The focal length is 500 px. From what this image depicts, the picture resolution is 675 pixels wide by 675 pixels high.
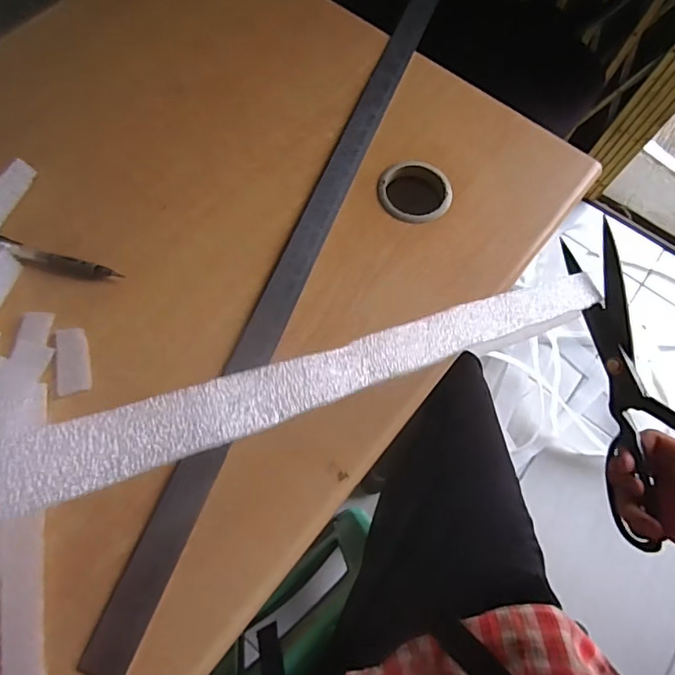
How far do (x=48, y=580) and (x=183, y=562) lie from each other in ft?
0.283

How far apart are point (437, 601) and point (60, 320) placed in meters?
0.434

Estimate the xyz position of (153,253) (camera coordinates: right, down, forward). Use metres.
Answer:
(-0.159, -0.074, 0.421)

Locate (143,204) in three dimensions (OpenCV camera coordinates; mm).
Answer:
(-176, -121, 437)

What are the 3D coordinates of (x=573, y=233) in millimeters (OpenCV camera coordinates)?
(626, -280, 1325)

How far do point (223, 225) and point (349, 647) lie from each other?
16.33 inches

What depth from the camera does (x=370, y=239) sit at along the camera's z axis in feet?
1.439

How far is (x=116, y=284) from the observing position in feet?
1.349

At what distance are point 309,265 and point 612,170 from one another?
1.133 meters

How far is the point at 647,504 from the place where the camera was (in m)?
0.391

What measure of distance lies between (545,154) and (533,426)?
76.0 cm

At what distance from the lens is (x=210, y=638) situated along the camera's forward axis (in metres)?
0.335

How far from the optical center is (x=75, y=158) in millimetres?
449

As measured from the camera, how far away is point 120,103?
18.39 inches

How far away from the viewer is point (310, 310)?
0.412 metres

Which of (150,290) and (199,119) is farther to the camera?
(199,119)

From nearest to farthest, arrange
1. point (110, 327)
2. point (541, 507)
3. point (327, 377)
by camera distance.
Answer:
1. point (327, 377)
2. point (110, 327)
3. point (541, 507)

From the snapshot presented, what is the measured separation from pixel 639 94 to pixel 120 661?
1283 mm

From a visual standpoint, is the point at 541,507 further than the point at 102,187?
Yes

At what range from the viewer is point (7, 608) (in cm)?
32.4

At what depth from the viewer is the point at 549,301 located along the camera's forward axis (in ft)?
1.159

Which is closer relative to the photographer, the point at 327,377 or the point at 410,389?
the point at 327,377

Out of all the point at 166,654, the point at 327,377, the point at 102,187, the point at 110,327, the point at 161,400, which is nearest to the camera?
the point at 161,400
